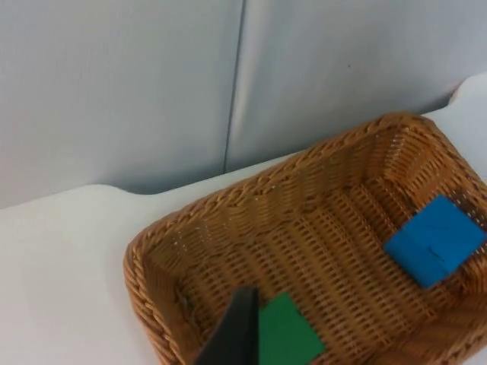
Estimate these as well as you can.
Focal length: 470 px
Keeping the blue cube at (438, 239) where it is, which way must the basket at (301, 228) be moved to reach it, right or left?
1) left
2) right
2) right
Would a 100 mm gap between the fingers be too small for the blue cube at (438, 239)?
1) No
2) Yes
1) No
